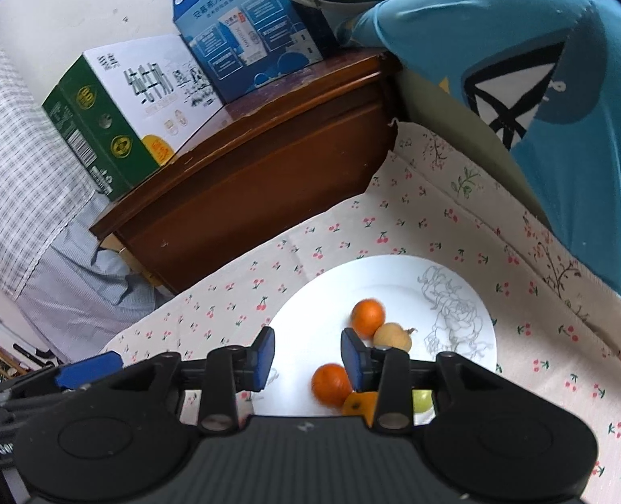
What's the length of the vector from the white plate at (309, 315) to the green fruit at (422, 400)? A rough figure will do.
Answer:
14 centimeters.
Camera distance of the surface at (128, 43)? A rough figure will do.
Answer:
30 centimeters.
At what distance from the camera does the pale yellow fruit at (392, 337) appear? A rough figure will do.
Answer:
21 centimeters.
